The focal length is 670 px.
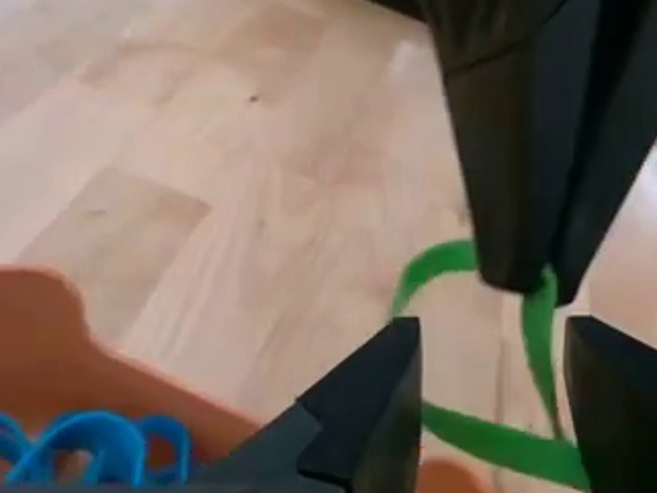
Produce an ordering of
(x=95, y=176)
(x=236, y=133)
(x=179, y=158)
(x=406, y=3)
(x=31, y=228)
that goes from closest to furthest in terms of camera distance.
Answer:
(x=31, y=228), (x=95, y=176), (x=179, y=158), (x=236, y=133), (x=406, y=3)

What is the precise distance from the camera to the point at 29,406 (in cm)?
20.5

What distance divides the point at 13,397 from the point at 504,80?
0.173 meters

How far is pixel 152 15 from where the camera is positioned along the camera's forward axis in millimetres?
408

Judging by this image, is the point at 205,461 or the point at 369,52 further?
the point at 369,52

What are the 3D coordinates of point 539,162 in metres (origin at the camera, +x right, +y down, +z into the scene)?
(0.030, -0.012, 0.091)

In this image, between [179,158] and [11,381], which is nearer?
[11,381]

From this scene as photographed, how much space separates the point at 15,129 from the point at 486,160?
0.265 m

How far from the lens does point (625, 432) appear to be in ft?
0.252

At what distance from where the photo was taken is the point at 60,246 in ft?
0.878

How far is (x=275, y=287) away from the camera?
0.913ft

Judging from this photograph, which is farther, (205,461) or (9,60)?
(9,60)

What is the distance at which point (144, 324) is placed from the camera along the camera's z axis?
25.1 centimetres

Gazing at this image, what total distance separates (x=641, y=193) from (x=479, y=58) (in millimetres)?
368

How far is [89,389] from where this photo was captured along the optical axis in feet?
0.657

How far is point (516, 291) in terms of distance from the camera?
3.79 inches

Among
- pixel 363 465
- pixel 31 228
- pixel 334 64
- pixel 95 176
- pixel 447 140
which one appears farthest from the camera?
pixel 334 64

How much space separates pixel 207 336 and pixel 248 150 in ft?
0.390

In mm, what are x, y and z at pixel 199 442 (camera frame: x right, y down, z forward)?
(-36, 56, 197)

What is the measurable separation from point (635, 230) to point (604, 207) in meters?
0.319

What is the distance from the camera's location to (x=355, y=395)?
7.5 centimetres

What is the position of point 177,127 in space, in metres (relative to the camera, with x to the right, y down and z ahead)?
(-0.072, -0.058, 0.337)

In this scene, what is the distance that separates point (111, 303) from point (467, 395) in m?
0.139
